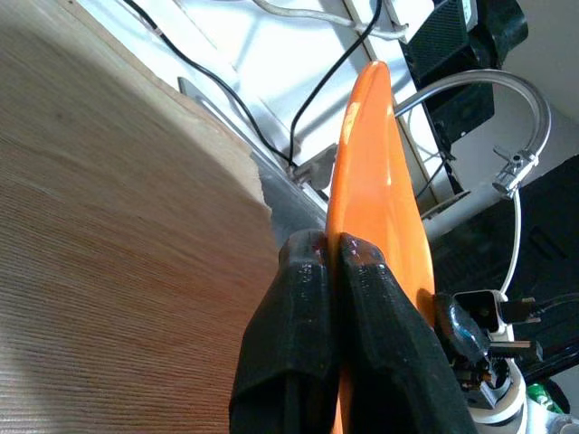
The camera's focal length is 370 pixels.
Distance to the point at (248, 26) exceeds distance to the point at (129, 121) by how much?
1. 20.6cm 2. 40.2cm 3. 10.6cm
1
Depth reading at the point at (253, 206)?
1. 50.5cm 2. 34.9cm
2
Please report how much more distance separates the camera from the point at (90, 252) than from the point at (362, 283).
1. 25.5cm 2. 47.0cm 3. 13.9cm 4. 7.5cm
4
How far back from the lens is the point at (144, 21)?
1. 19.9cm 2. 36.8cm
2
Camera distance of the point at (488, 418)?
1. 60.0cm 2. 121.8cm 3. 14.5cm 4. 29.5cm
4
distance the point at (144, 21) and the point at (129, 121)
1. 19.6cm 2. 28.9cm
1
How far is the point at (362, 283) located from the point at (248, 26)?
1. 27.8cm 2. 45.2cm
2
